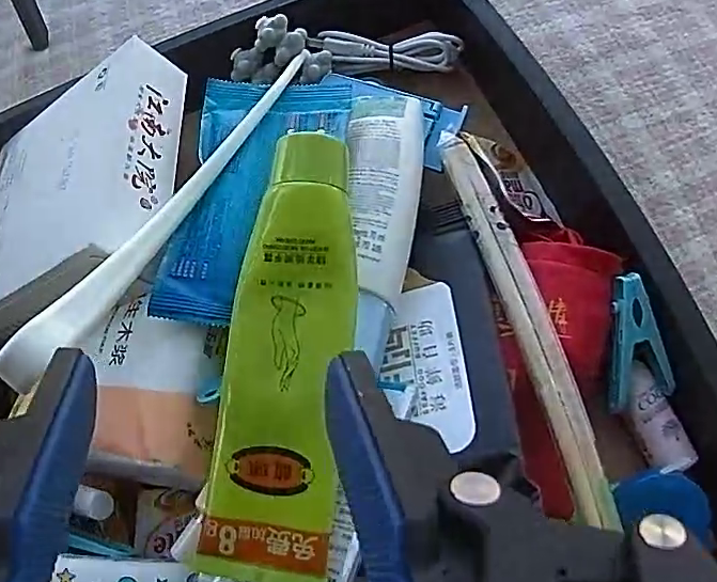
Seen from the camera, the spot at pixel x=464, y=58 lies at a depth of 346mm.
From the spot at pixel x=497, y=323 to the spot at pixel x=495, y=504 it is 173mm.
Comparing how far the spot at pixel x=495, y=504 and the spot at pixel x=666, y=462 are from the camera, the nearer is the spot at pixel x=495, y=504.
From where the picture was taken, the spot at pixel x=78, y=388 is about 97mm away.
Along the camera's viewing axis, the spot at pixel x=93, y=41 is 395mm out.
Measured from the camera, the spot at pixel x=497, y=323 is 246mm away.
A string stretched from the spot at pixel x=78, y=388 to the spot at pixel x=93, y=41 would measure 375mm.
